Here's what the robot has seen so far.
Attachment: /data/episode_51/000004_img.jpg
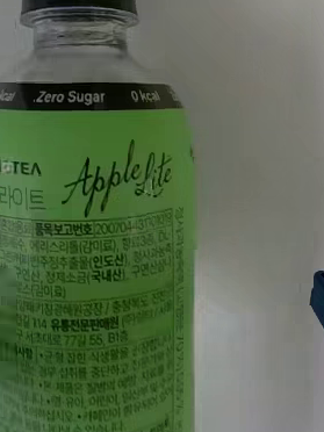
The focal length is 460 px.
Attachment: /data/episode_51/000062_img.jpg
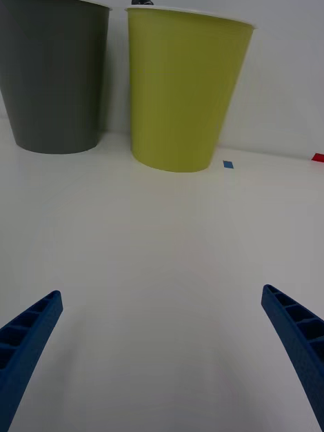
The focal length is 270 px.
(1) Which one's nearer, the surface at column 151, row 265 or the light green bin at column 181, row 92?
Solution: surface at column 151, row 265
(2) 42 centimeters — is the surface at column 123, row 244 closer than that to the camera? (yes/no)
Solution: yes
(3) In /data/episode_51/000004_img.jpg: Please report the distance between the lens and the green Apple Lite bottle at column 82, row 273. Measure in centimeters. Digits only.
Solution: 10.7
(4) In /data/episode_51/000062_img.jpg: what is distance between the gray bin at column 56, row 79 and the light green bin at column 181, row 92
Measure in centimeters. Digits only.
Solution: 19.2
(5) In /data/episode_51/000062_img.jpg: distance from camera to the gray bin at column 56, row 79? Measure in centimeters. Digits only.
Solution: 41.4
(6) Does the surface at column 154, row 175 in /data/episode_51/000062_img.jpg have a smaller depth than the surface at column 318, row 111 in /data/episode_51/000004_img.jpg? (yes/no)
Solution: no
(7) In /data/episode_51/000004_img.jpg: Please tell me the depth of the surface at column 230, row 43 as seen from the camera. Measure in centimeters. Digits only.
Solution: 15.5
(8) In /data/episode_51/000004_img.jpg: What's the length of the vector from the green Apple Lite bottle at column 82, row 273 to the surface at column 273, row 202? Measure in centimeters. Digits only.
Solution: 8.8
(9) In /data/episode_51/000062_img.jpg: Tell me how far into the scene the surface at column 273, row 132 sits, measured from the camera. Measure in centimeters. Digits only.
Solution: 61.1
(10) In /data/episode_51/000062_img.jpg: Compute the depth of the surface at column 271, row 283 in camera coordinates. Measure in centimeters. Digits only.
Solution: 27.4
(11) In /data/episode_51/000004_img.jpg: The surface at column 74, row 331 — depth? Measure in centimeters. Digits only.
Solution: 10.9
